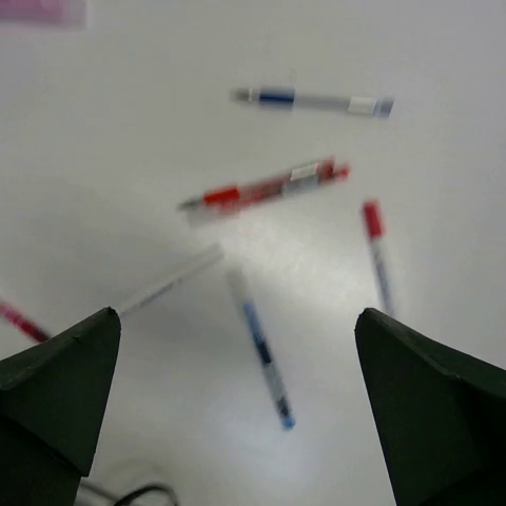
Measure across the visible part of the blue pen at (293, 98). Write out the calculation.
True size ≈ 13.9 cm
Edges: (232, 92), (391, 108)
Size in the image = √((391 − 232)² + (108 − 92)²) = 160 px
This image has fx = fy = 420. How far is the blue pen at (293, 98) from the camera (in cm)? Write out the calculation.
Depth = focal length × true size ÷ size in the image = 420 × 13.9 ÷ 160 = 36.5 cm
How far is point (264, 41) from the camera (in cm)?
35.7
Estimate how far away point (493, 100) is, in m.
0.360
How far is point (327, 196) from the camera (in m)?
0.357
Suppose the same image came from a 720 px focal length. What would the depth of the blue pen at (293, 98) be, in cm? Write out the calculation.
Depth = focal length × true size ÷ size in the image = 720 × 13.9 ÷ 160 = 62.5 cm
